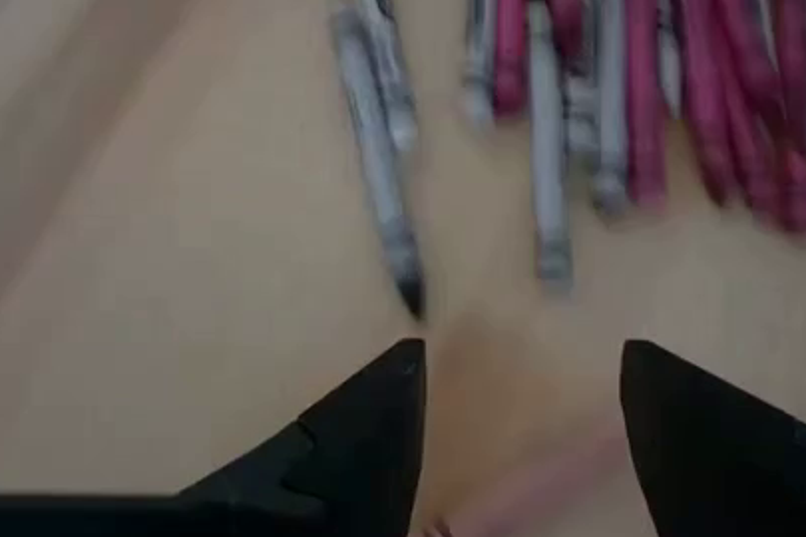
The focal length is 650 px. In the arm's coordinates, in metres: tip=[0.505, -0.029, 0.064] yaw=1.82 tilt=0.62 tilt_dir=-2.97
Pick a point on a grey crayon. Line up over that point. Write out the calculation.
Grey crayon: at (542, 58)
Going straight down, the gripper lands at: (497, 394)
Error right in the picture ≈ 0.013 m
Error up in the picture ≈ 0.090 m
Picture right, in the arm's axes = (cos(yaw), sin(yaw)) = (cos(1.82), sin(1.82)) = (-0.247, 0.969)
Picture up, in the arm's axes = (-sin(yaw), cos(yaw)) = (-0.969, -0.247)
Move = error right * picture right + error up * picture up = 0.013 * (-0.247, 0.969) + 0.090 * (-0.969, -0.247) = (-0.090, -0.010) m
Goal = tip + move = (0.505, -0.029) + (-0.090, -0.010) = (0.415, -0.039) m
Distance to move = sqrt((-0.090)^2 + (-0.010)^2) = 0.091 m
Lined up before moving (within 0.02 m)? 0.091 >= 0.02, so no
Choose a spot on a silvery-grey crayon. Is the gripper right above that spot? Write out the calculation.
Silvery-grey crayon: at (379, 162)
Going straight down, the gripper lands at: (497, 394)
Error right in the picture ≈ -0.032 m
Error up in the picture ≈ 0.062 m
Picture right, in the arm's axes = (cos(yaw), sin(yaw)) = (cos(1.82), sin(1.82)) = (-0.247, 0.969)
Picture up, in the arm's axes = (-sin(yaw), cos(yaw)) = (-0.969, -0.247)
Move = error right * picture right + error up * picture up = -0.032 * (-0.247, 0.969) + 0.062 * (-0.969, -0.247) = (-0.052, -0.046) m
Goal = tip + move = (0.505, -0.029) + (-0.052, -0.046) = (0.453, -0.075) m
Distance to move = sqrt((-0.052)^2 + (-0.046)^2) = 0.069 m
Lined up (within 0.02 m)? 0.069 >= 0.02, so no
